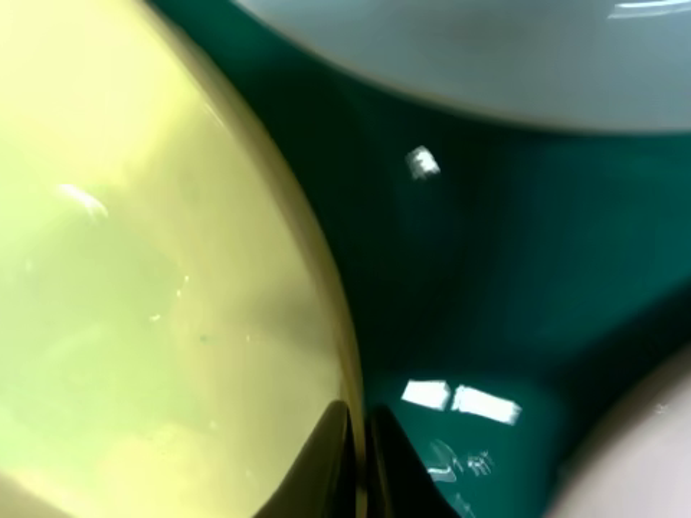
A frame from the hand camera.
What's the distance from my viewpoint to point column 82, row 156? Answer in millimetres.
114
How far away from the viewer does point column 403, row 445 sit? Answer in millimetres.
73
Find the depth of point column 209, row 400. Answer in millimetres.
125
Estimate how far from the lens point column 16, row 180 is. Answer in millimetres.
122
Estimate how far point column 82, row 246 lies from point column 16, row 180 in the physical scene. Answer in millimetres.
24
